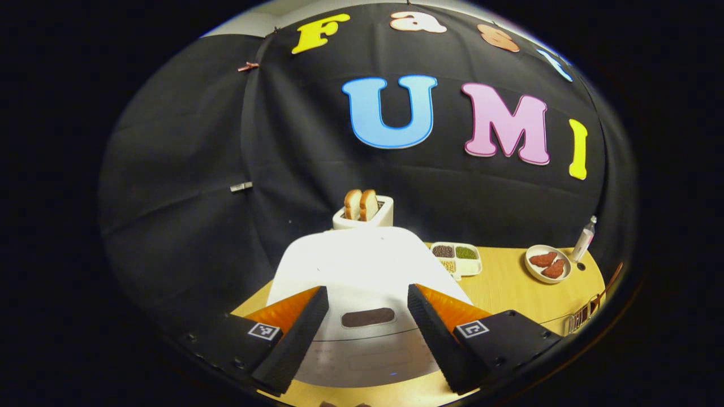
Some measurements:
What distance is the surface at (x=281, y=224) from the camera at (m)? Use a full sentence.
Measured from the camera, the surface at (x=281, y=224) is 0.804 m away.
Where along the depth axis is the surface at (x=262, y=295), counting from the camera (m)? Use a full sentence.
The surface at (x=262, y=295) is at a depth of 0.364 m.
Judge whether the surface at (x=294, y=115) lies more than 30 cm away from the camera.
yes
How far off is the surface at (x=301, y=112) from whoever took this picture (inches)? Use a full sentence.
Relative to the camera, the surface at (x=301, y=112) sits at a depth of 23.8 in.
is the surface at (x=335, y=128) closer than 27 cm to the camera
no
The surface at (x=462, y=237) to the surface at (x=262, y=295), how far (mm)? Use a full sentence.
Measured point to point, the surface at (x=462, y=237) and the surface at (x=262, y=295) are 687 mm apart.
